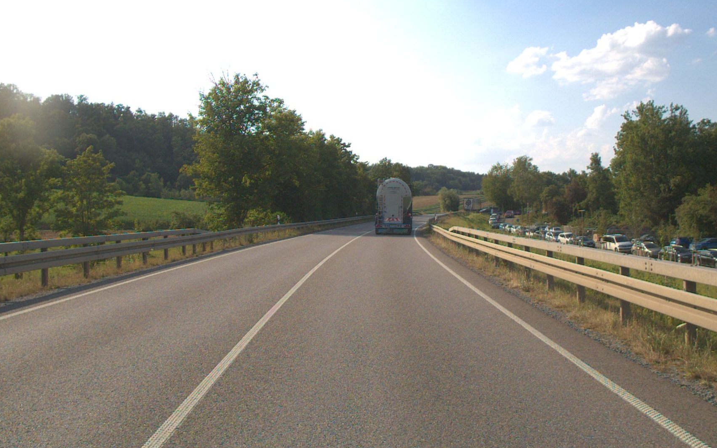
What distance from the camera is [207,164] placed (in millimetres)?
54319

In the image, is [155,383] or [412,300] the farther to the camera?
[412,300]

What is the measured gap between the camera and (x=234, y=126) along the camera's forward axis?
55983 millimetres

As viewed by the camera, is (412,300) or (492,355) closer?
(492,355)

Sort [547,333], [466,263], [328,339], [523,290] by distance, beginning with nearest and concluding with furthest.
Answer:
[328,339]
[547,333]
[523,290]
[466,263]

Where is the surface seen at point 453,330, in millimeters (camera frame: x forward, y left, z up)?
(8615, -1203, -1285)

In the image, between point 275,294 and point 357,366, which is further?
point 275,294

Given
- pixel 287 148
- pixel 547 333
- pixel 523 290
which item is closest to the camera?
pixel 547 333

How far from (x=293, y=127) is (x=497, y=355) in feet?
193

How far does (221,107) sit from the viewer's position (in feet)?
187

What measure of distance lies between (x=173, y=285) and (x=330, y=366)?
7.79m

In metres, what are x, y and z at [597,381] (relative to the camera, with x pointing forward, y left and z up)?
(6.12, -2.16, -1.36)

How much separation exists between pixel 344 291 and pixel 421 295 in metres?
1.51

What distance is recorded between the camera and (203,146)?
187 ft

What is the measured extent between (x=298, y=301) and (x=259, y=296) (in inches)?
33.4

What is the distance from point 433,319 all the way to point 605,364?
3.11 metres

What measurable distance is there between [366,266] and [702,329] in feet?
38.0

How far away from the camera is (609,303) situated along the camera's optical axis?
451 inches

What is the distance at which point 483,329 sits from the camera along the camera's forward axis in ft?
28.6

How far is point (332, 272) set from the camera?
16.7 metres

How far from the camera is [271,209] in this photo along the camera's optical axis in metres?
61.8

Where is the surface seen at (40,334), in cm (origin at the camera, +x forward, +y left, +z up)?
(810, 376, -125)

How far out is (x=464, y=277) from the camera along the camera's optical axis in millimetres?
15854
